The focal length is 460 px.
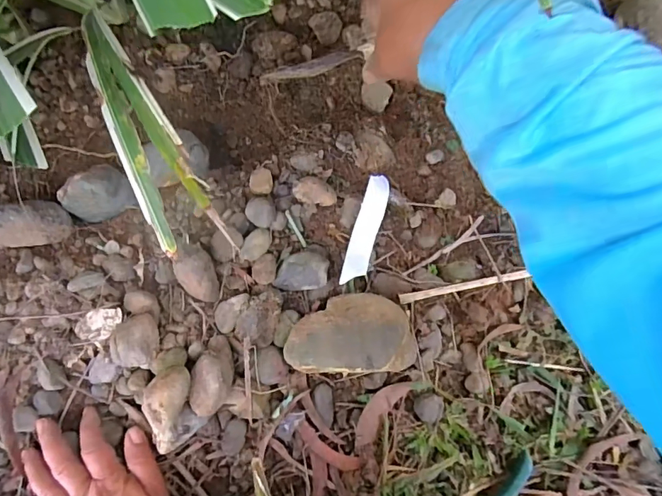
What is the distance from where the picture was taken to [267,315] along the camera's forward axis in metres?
0.428

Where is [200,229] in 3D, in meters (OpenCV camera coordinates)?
(-0.137, -0.019, 0.465)

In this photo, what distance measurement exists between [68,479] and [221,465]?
137 millimetres

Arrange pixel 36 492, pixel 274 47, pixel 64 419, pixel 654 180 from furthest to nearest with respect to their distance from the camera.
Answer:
pixel 274 47, pixel 64 419, pixel 36 492, pixel 654 180

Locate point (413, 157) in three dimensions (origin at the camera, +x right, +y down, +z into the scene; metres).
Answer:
(0.085, -0.097, 0.507)

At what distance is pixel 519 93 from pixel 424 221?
25.7 cm

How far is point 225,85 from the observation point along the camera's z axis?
1.680ft

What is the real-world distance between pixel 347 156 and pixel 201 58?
193 mm

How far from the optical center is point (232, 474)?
1.427ft

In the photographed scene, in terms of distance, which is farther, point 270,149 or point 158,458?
point 270,149

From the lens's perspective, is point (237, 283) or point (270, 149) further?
point (270, 149)

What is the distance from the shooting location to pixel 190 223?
1.522 ft

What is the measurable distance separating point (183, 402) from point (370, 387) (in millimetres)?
182

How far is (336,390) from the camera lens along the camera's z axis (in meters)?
0.461

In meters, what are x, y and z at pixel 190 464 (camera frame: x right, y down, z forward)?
(-0.136, 0.208, 0.429)

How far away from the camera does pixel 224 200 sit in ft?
1.545

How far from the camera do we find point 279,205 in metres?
0.472

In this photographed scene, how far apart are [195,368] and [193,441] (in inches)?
3.16

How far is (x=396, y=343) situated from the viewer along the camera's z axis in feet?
1.383

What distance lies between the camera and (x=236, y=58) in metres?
0.501

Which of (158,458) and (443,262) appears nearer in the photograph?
(158,458)

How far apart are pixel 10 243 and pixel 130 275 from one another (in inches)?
5.13

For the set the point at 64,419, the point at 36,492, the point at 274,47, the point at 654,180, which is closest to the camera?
the point at 654,180
